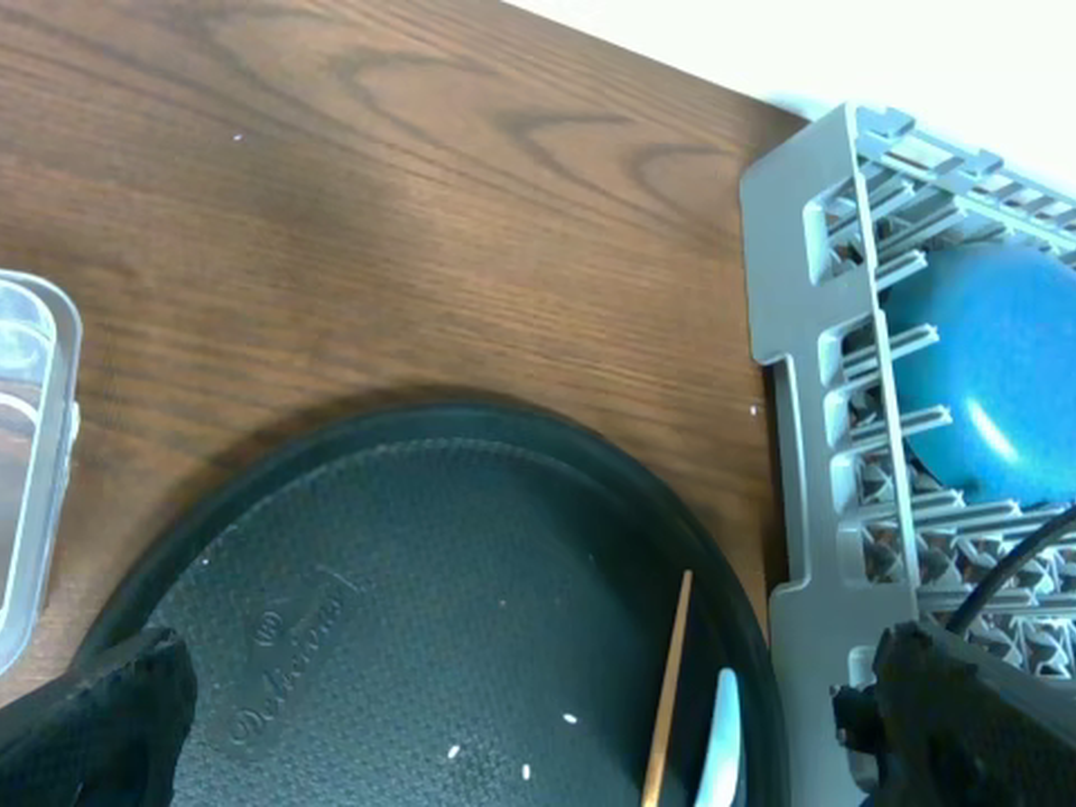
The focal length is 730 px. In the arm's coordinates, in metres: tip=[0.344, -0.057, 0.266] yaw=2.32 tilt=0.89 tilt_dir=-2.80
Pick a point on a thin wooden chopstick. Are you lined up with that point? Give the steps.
Thin wooden chopstick: pixel (680, 617)
Spot straight below the gripper: (264, 656)
Gap right in the image ≈ 0.223 m
Gap up in the image ≈ 0.024 m
Image right, in the arm's axes = (cos(yaw), sin(yaw)) = (cos(2.32), sin(2.32)) = (-0.681, 0.732)
Image up, in the arm's axes = (-sin(yaw), cos(yaw)) = (-0.732, -0.681)
Move = gap right × image right + gap up × image up = 0.223 × (-0.681, 0.732) + 0.024 × (-0.732, -0.681) = (-0.169, 0.147) m
Goal = tip + move = (0.344, -0.057) + (-0.169, 0.147) = (0.175, 0.090) m
Distance to move = √((-0.169)² + 0.147²) = 0.224 m
Lined up (within 0.02 m)? 0.224 ≥ 0.02, so no
